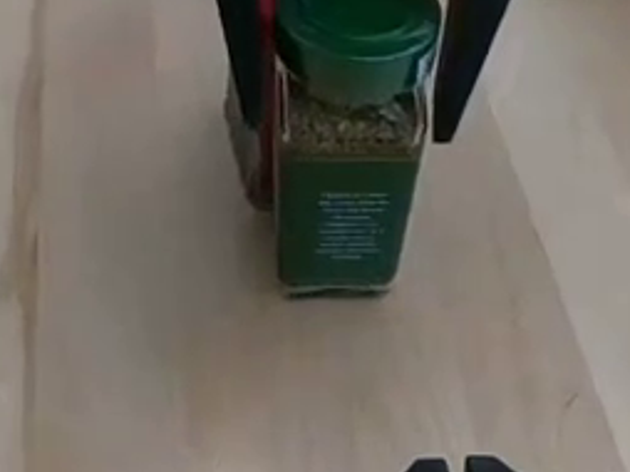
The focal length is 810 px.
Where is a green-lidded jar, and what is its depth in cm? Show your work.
Location: (355, 6)
Edges: (279, 125), (425, 125)
Size in pixels = 425 − 279 = 146 px
True size ≈ 4.1 cm
Depth = focal length × true size ÷ size in pixels = 810 × 4.1 ÷ 146 = 22.7 cm
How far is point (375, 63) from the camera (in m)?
0.203
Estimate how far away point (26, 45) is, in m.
0.340
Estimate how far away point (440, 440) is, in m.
0.266
